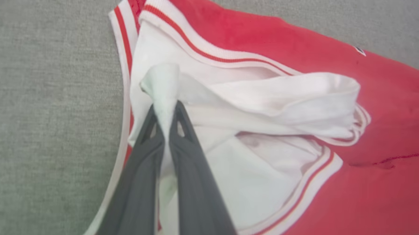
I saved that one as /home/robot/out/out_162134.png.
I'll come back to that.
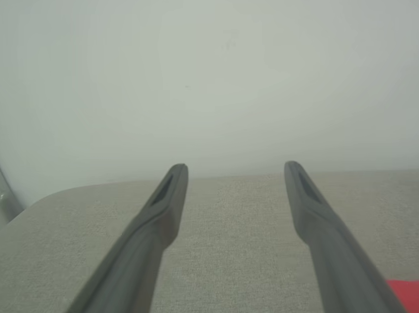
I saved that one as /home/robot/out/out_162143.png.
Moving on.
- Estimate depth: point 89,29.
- 578 millimetres
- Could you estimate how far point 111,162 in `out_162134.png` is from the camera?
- 131 millimetres
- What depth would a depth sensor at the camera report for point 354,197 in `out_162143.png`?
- 391 millimetres
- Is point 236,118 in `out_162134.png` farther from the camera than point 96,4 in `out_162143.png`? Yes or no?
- no
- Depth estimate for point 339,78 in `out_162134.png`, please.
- 173 millimetres
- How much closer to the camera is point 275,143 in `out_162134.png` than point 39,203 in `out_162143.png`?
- 365 millimetres
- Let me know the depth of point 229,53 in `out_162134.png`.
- 168 millimetres
